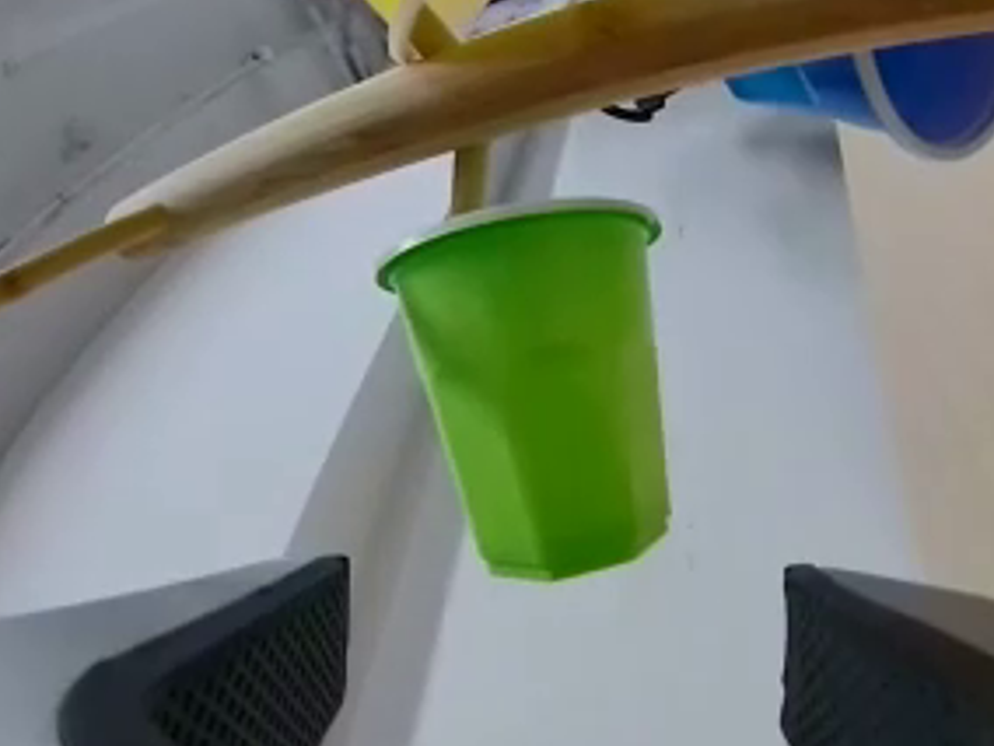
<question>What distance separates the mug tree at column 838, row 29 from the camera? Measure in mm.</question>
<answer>Its depth is about 80 millimeters.</answer>
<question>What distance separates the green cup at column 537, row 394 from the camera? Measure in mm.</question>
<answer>Its depth is about 103 millimeters.</answer>
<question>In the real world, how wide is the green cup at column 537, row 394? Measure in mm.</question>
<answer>I'd say 50 millimeters.</answer>
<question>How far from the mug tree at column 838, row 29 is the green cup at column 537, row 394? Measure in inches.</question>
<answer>Looks like 3.4 inches.</answer>
